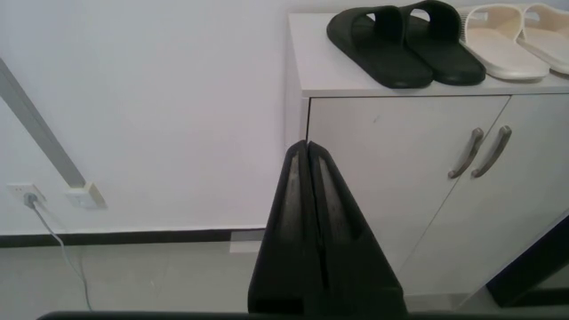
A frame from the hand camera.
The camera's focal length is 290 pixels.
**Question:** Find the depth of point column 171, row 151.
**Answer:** The distance between the lens and point column 171, row 151 is 0.65 m.

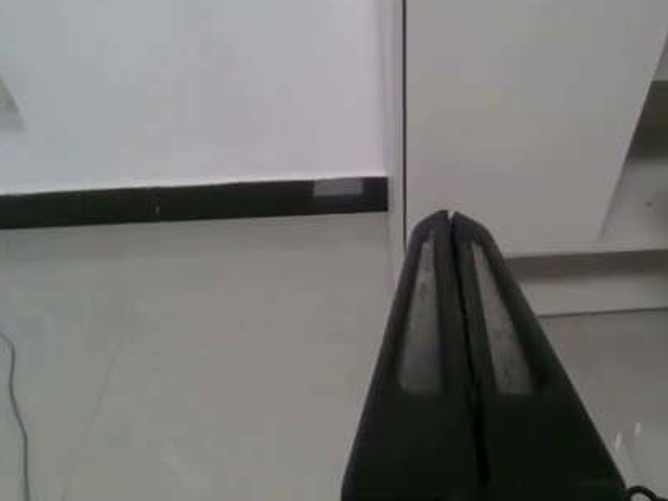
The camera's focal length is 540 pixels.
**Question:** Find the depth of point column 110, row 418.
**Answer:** The distance between the lens and point column 110, row 418 is 0.63 m.

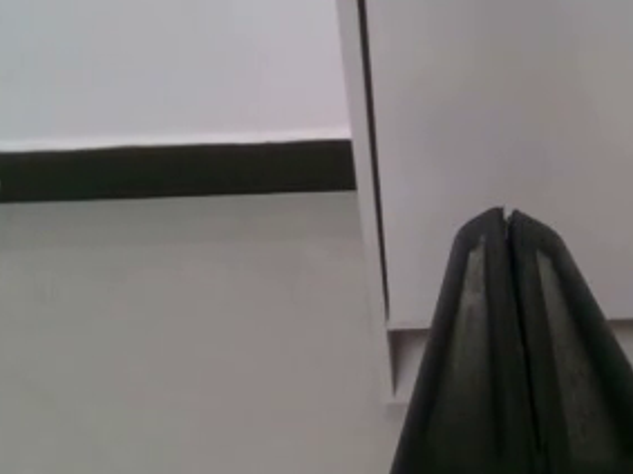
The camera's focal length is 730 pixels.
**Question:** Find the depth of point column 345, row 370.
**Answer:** The distance between the lens and point column 345, row 370 is 0.59 m.

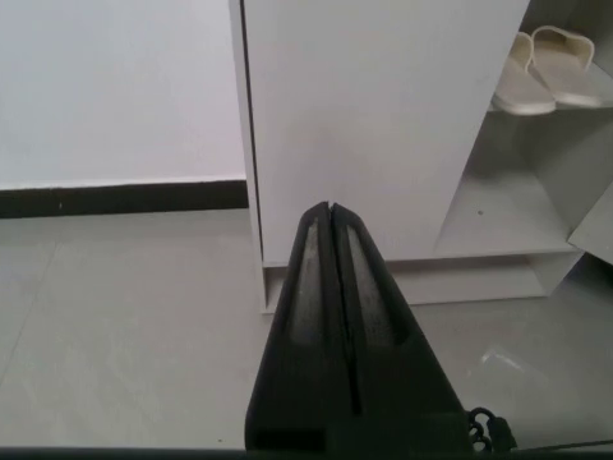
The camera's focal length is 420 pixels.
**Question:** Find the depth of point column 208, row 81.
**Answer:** The distance between the lens and point column 208, row 81 is 0.59 m.

